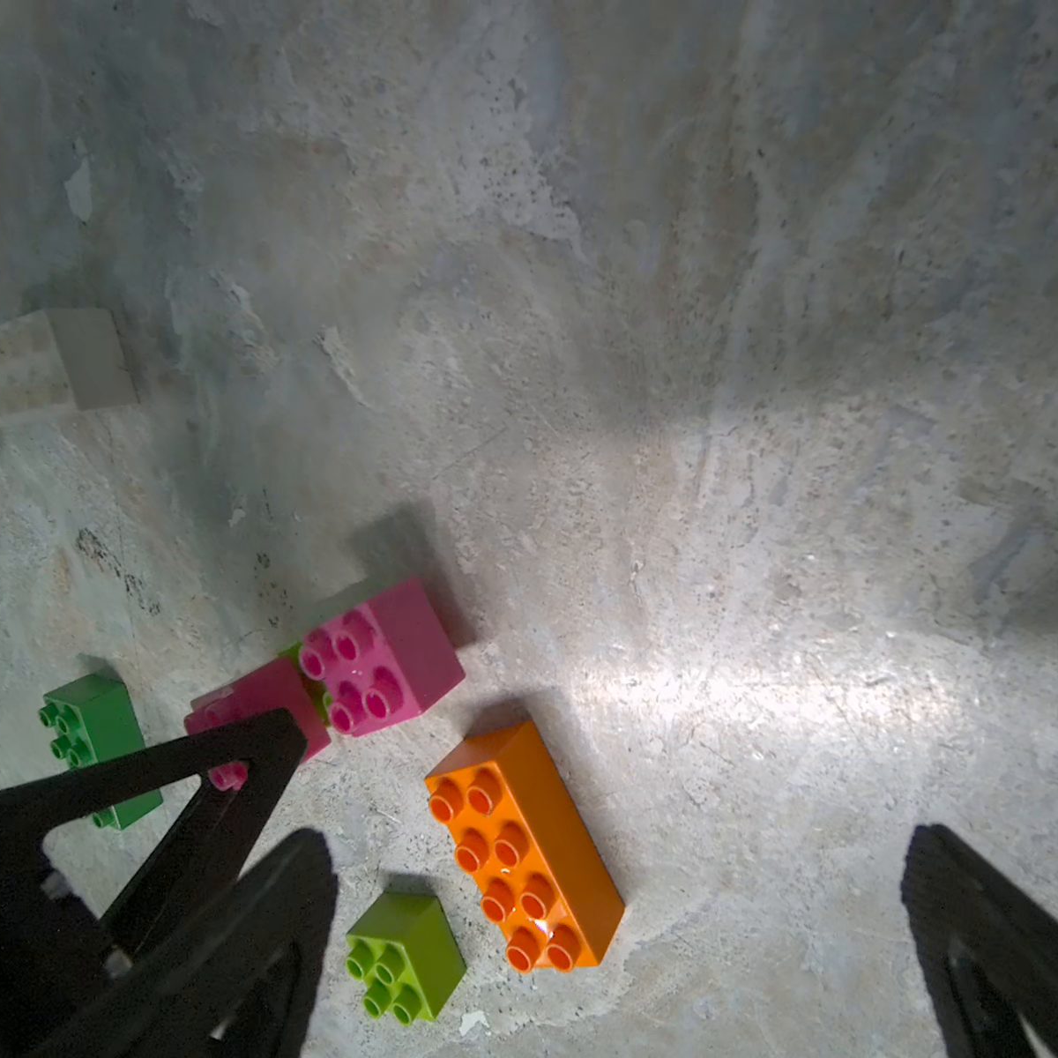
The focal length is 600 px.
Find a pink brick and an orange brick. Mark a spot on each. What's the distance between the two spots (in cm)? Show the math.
Pink brick: at (384, 663), depth ≈ 15.8 cm
Orange brick: at (525, 853), depth ≈ 16.8 cm
Offset across the image ≈ 6.3 cm
Depth offset = 16.8 - 15.8 = 1.0 cm
Total distance = sqrt(offset across the image^2 + depth offset^2) = sqrt(6.3^2 + 1.0^2) = 6.4 cm
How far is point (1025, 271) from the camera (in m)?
0.105
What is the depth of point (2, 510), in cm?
28.5
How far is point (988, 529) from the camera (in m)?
0.117
